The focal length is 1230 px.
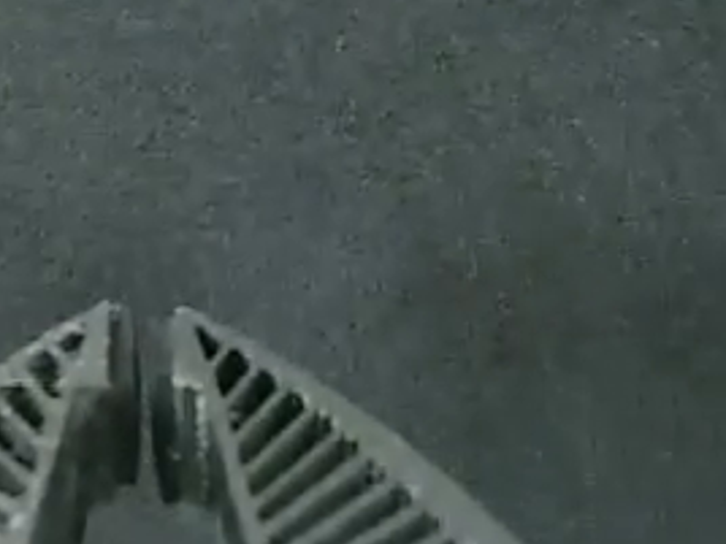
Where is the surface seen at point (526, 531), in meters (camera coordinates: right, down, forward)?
(0.024, 0.039, 0.191)

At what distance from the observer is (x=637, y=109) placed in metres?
0.22

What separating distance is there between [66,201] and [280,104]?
4.2 centimetres

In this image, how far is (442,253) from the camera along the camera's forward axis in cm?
20.7

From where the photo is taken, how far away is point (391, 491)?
0.11 meters

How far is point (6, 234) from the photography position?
0.21 metres

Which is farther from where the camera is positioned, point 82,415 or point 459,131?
point 459,131

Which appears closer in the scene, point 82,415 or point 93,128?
point 82,415

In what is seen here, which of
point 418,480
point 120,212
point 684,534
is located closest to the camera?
point 418,480

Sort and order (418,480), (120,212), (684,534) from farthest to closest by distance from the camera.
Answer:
(120,212), (684,534), (418,480)

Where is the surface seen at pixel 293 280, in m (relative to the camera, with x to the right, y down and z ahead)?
(-0.012, 0.001, 0.206)

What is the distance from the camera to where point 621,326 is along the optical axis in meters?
0.20

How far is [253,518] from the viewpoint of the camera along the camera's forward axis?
0.344ft

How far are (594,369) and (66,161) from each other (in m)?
0.10

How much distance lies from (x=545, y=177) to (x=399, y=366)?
1.64 inches

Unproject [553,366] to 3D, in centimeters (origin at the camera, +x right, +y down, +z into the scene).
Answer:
(3.0, 1.5, 20.0)

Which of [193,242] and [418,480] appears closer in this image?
[418,480]

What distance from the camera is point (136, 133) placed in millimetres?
217

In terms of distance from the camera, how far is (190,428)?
12.5 centimetres

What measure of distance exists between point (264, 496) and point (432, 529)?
1.5 cm

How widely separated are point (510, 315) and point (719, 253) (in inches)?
1.38

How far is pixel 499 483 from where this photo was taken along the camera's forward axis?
19.3 cm

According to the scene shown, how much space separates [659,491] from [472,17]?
8.8 cm
